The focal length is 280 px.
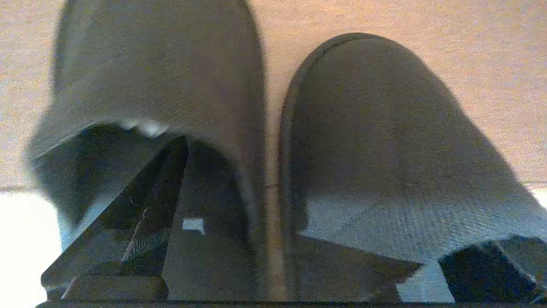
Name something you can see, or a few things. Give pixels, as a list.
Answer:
- slippers [333,137]

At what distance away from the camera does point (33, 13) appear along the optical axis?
0.484ft

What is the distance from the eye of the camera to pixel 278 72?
0.552ft

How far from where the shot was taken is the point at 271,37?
172mm

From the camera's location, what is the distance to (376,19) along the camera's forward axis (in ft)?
0.582

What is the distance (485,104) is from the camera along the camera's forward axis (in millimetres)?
181

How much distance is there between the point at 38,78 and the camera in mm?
142

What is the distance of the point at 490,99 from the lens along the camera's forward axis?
0.182 m
